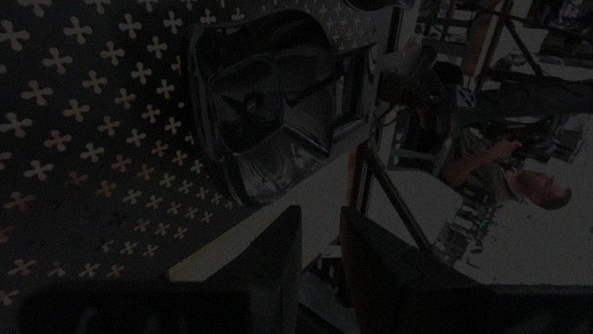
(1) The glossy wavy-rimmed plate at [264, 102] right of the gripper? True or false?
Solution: False.
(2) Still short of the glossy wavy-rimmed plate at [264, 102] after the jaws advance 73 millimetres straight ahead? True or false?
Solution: False.
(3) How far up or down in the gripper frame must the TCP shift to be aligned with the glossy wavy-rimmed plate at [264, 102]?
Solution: 36 millimetres up.
